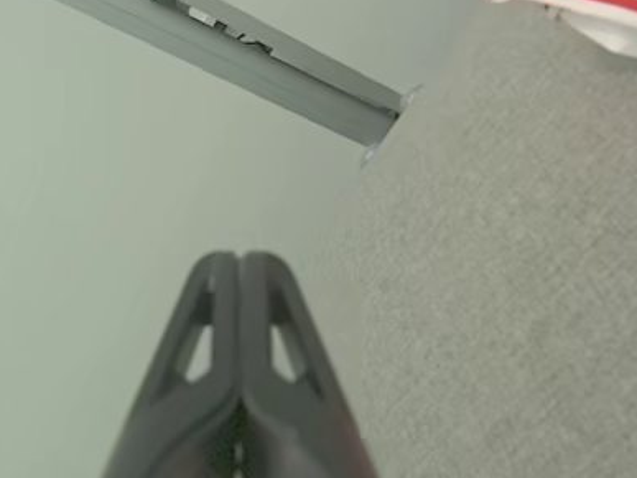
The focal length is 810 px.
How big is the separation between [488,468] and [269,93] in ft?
1.812

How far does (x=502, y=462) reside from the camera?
0.813 feet

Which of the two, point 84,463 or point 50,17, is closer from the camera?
point 50,17

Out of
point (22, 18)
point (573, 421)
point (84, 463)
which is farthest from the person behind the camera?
point (84, 463)

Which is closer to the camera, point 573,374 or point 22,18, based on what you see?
point 573,374

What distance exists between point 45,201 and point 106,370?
25.2cm

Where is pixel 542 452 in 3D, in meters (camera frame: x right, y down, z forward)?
(0.063, 0.061, 0.235)

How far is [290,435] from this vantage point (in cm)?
7.1

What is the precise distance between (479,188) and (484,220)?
0.019 m

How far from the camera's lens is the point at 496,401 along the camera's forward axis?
261mm

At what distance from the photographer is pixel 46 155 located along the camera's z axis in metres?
0.778

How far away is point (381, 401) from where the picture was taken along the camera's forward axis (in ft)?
1.054

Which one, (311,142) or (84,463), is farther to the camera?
(84,463)

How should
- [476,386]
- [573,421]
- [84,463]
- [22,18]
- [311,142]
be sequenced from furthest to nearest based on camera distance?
[84,463] → [311,142] → [22,18] → [476,386] → [573,421]

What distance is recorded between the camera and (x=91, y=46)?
2.342ft

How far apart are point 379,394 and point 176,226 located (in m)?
0.548

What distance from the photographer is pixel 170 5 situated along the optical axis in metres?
0.700

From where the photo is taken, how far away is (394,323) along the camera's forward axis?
1.112ft

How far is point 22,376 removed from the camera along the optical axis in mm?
969

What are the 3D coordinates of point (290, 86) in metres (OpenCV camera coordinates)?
(-0.027, -0.143, 0.752)

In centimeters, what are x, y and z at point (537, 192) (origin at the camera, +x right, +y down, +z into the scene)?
(7.5, -1.7, 28.7)

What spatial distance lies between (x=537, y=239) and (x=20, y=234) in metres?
0.681

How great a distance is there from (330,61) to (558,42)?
0.432 m
